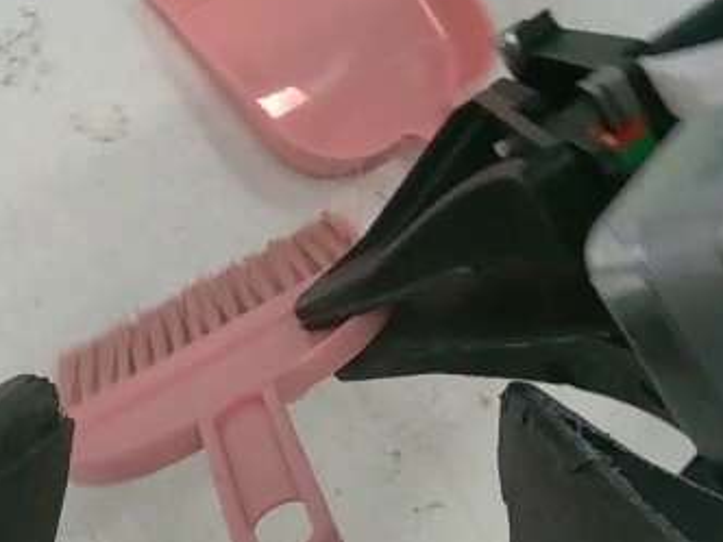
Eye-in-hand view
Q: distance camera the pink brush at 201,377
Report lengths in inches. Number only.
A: 10.4
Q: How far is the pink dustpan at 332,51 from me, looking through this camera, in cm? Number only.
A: 46.8
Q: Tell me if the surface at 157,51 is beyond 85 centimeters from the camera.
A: no
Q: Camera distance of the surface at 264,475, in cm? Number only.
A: 22.4
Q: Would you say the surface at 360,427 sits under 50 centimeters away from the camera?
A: yes
